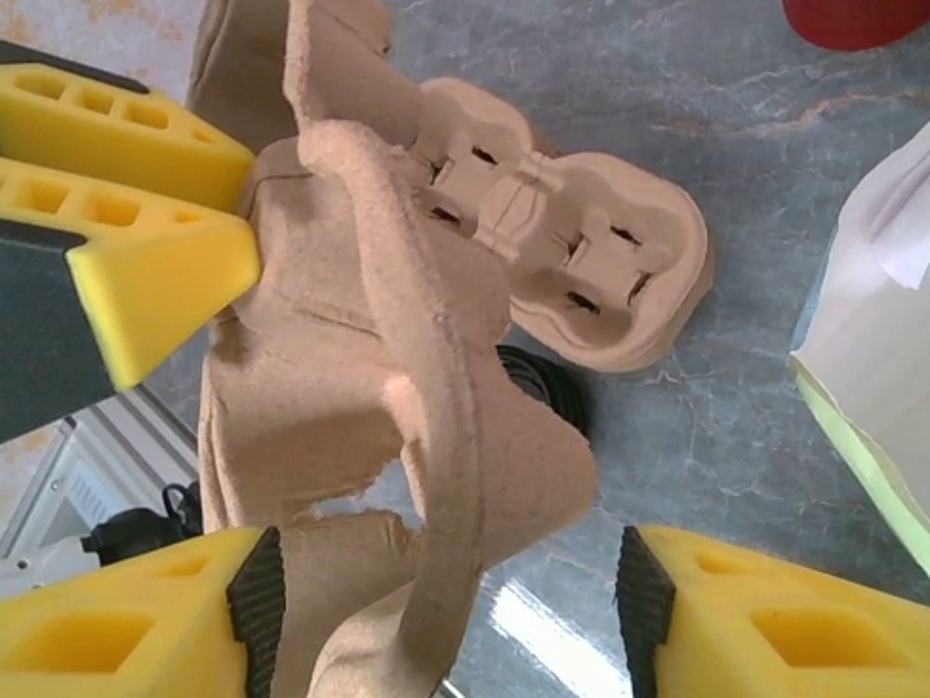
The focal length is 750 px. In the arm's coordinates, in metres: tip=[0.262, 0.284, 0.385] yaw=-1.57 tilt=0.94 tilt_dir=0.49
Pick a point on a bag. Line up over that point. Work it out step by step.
Bag: pixel (923, 351)
Where the gripper would land: (449, 558)
Gap right in the picture ≈ 0.057 m
Gap up in the picture ≈ 0.042 m
Picture right, in the arm's axes = (cos(yaw), sin(yaw)) = (cos(-1.57), sin(-1.57)) = (0.001, -1.000)
Picture up, in the arm's axes = (-sin(yaw), cos(yaw)) = (1.000, 0.001)
Move = gap right × picture right + gap up × picture up = 0.057 × (0.001, -1.000) + 0.042 × (1.000, 0.001) = (0.042, -0.057) m
Target = tip + move = (0.262, 0.284) + (0.042, -0.057) = (0.304, 0.227) m
Length of the move = √(0.042² + (-0.057)²) = 0.071 m
Lined up before the move (within 0.02 m)? 0.071 ≥ 0.02, so no
